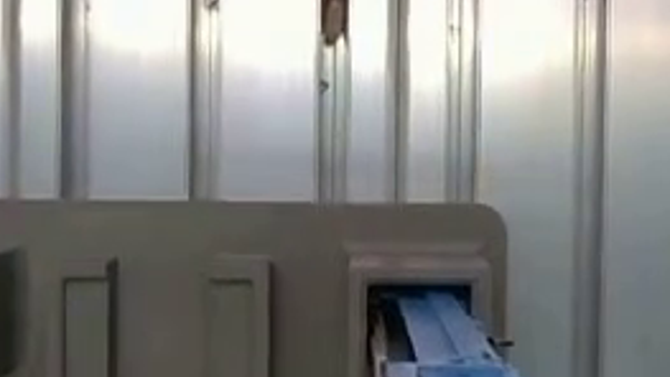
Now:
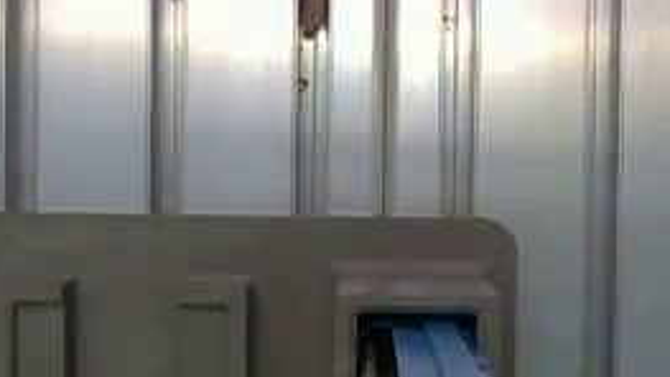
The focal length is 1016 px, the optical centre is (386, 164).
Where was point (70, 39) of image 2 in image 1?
[118, 46]
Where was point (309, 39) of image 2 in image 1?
[329, 46]
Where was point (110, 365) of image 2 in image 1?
[153, 334]
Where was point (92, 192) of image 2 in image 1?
[137, 181]
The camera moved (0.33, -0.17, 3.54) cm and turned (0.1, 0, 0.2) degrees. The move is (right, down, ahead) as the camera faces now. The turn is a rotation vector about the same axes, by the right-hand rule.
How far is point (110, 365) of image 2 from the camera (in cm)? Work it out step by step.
Match in image 1: (153, 334)
Lens distortion: small
Without the rotation = (153, 334) rotated by (-0.1, 0, -0.2) degrees = (154, 337)
Shift in x = 154 - 110 = 44 px
Pixels from centre = 154 - 386 = -232 px
Depth = (focal length × move right - pixels from centre × move ahead) / shift = (1016 × 0.33 - (-232) × 3.54) / 44 = (335.28 - (-821.28)) / 44 = 1156.56 / 44 = 26.3 cm
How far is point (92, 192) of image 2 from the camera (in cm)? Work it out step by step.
Match in image 1: (137, 181)
Lens distortion: small
Without the rotation = (137, 181) rotated by (-0.1, 0, -0.2) degrees = (137, 184)
Shift in x = 137 - 92 = 45 px
Pixels from centre = 137 - 386 = -249 px
Depth = (focal length × move right - pixels from centre × move ahead) / shift = (1016 × 0.33 - (-249) × 3.54) / 45 = (335.28 - (-881.46)) / 45 = 1216.74 / 45 = 27.0 cm
